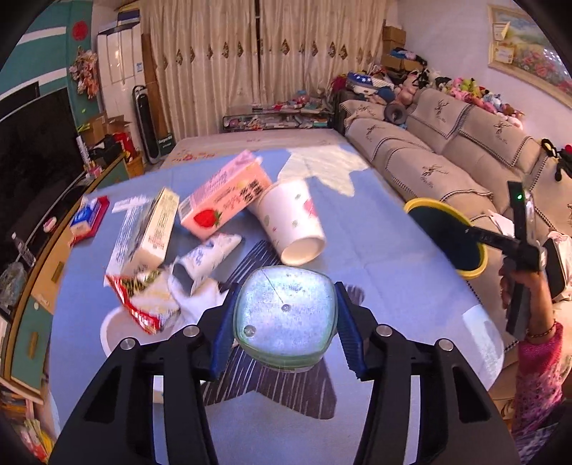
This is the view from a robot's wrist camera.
Input: Tell me how far it is between the spot at pixel <451, 128> and the spot at pixel <134, 302>. Use centimeters. Answer in JSON.
Output: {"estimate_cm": 207.2}
Input: Tell me how far it is between the spot at pixel <334, 230> and the spot at pixel <197, 219>. Use centimeters. Answer in JSON.
Output: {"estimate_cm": 18.4}
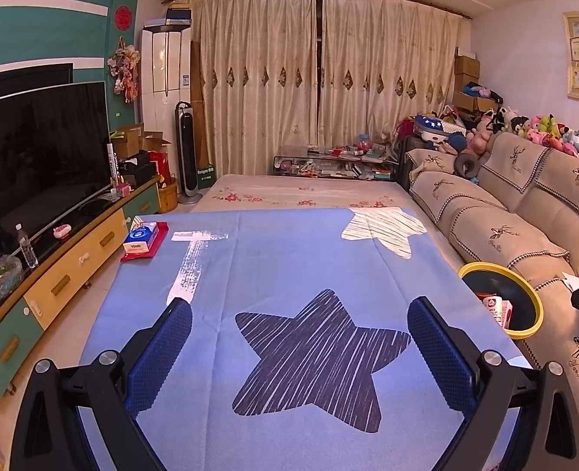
Input: Tell me how far it is between the spot at pixel <299, 383> and the spot at pixel <387, 10>. Use centimeters. Answer in JSON.
Output: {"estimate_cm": 321.2}
Input: Tell me how far it is between the spot at pixel <263, 171> and the spot at pixel <238, 78>. Use centimeters. Answer in JSON.
Output: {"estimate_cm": 108.7}
